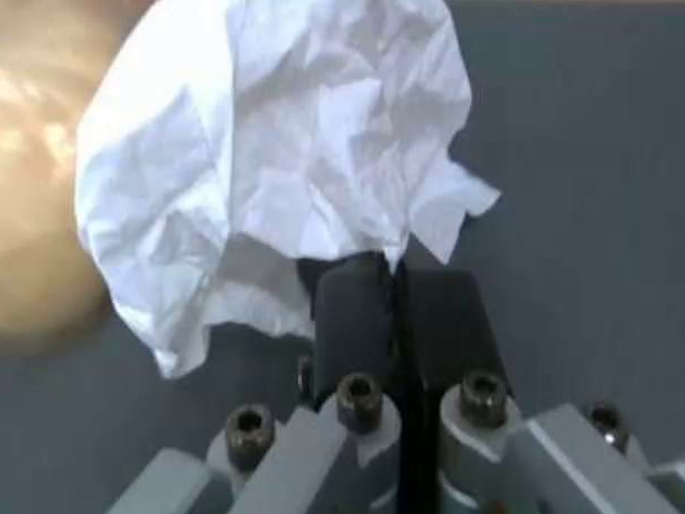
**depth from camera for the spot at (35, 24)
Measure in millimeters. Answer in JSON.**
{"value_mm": 136}

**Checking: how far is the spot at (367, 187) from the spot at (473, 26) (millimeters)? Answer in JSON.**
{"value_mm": 99}

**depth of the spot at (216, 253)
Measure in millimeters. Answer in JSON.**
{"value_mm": 108}

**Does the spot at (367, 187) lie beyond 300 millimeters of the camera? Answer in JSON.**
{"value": false}

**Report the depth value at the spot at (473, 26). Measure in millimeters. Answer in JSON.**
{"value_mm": 190}

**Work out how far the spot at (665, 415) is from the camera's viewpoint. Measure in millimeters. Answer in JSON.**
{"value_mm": 128}

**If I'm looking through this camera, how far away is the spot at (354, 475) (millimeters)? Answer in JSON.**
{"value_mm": 85}

